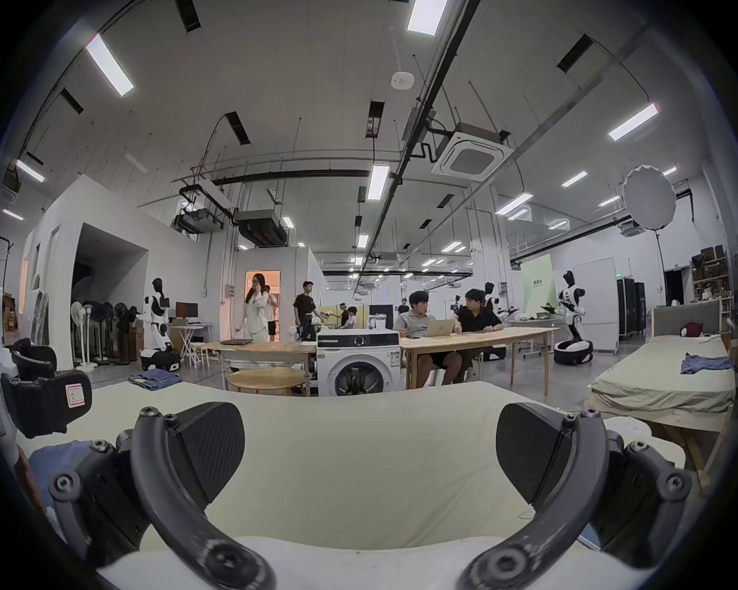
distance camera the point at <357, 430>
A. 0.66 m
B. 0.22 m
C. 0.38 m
A. 0.66 m
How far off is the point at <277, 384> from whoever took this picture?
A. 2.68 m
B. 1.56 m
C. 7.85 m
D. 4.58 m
B. 1.56 m
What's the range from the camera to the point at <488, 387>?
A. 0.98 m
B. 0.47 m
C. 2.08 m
A. 0.98 m
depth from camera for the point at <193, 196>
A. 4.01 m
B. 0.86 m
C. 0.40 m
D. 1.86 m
A. 4.01 m
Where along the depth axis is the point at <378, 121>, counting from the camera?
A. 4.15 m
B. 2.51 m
A. 4.15 m
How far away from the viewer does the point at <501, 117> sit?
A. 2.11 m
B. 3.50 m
B. 3.50 m
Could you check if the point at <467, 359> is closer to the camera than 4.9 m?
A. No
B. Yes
B. Yes
